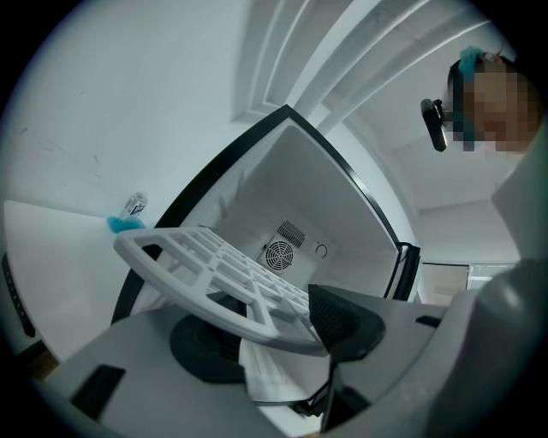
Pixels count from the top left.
### How long would a straight line from the fan grille seen at (277, 253) to pixel (250, 163) be, in inches? Use a full sentence.
Measured point to point, the fan grille seen at (277, 253) and pixel (250, 163) are 10.1 inches apart.

### From the camera, how far is the fan grille seen at (277, 253), in inches? Use a full sentence.
The distance from the camera to the fan grille seen at (277, 253) is 13.6 inches.

### Are the camera and pixel (172, 175) separated by more than 40 inches? Reply YES or NO.
NO

